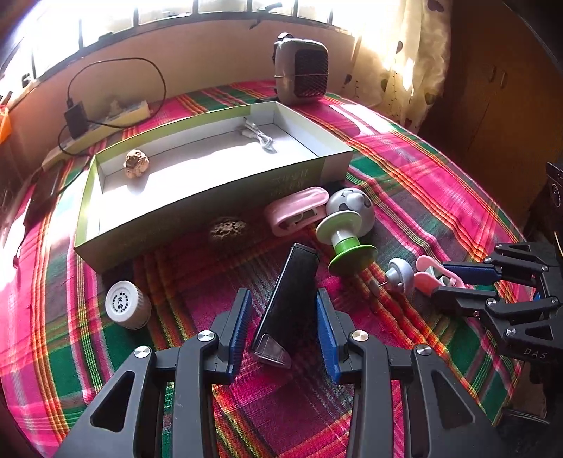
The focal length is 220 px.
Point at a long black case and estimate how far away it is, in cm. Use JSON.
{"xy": [291, 299], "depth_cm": 10.8}
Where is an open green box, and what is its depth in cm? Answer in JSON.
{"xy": [197, 211], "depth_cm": 13.9}
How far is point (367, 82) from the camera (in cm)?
58.0
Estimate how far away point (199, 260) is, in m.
0.141
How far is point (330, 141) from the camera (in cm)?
20.3
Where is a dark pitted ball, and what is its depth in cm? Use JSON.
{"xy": [227, 229], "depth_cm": 12.9}
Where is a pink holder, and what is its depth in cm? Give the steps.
Position in the image: (297, 211)
Edge pixels: (268, 224), (329, 196)
Span in the image = √((329 − 268)² + (224 − 196)²) = 67 px
Real span ≈ 4.8 cm
Depth = focal length × real span ÷ span in the image = 220 × 4.8 ÷ 67 = 15.8 cm
